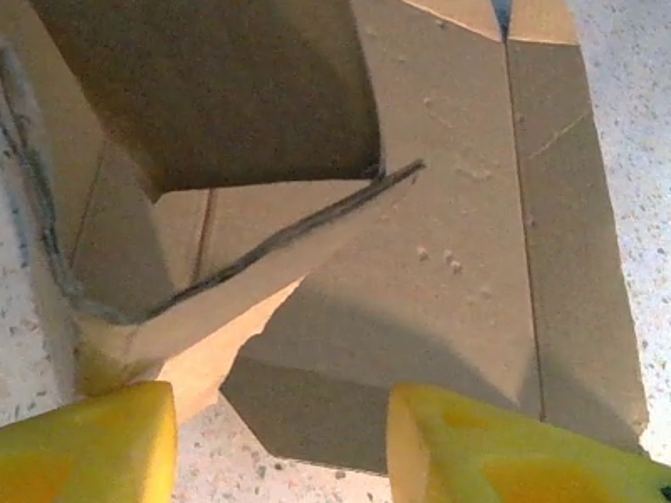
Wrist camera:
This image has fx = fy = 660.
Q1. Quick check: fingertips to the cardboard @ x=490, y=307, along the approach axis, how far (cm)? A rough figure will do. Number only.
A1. 14

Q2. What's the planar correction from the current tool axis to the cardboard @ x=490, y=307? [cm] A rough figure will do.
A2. 8 to the right, 9 down

